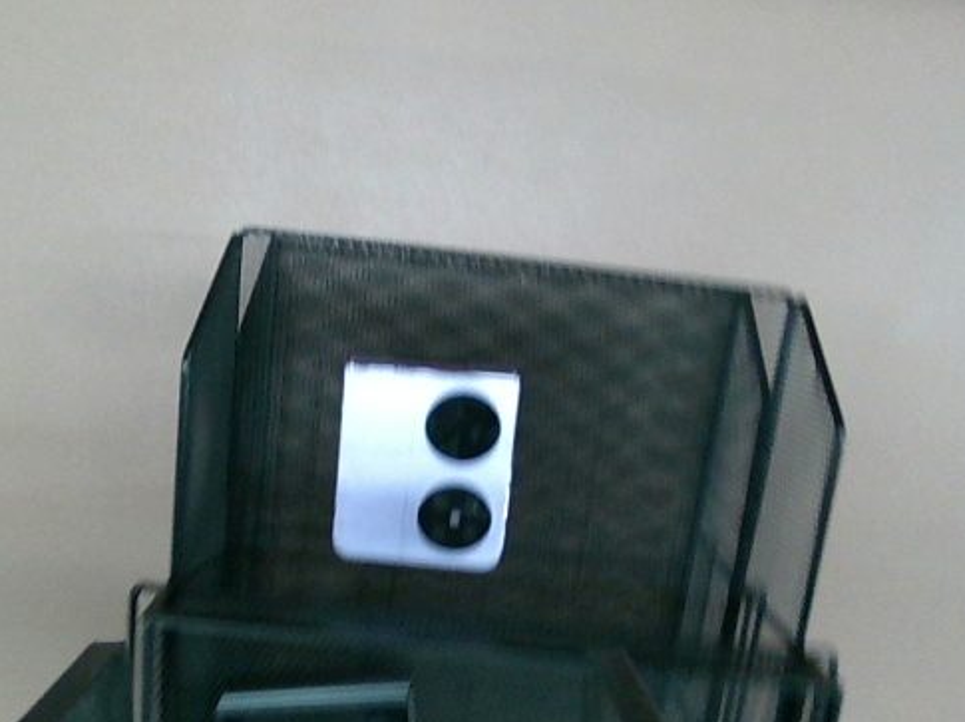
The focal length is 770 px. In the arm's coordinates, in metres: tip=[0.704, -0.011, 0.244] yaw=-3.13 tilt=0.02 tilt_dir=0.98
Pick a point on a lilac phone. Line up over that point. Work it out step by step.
Lilac phone: pixel (428, 468)
Spot straight below the gripper: (389, 473)
Error right in the image ≈ 0.016 m
Error up in the image ≈ 0.002 m
Image right, in the arm's axes = (cos(yaw), sin(yaw)) = (cos(-3.13), sin(-3.13)) = (-1.000, -0.012)
Image up, in the arm's axes = (-sin(yaw), cos(yaw)) = (0.012, -1.000)
Move = error right * image right + error up * image up = 0.016 * (-1.000, -0.012) + 0.002 * (0.012, -1.000) = (-0.016, -0.002) m
Target = tip + move = (0.704, -0.011) + (-0.016, -0.002) = (0.688, -0.013) m
Length of the move = sqrt((-0.016)^2 + (-0.002)^2) = 0.016 m
Lined up before moving (within 0.02 m)? 0.016 < 0.02, so yes
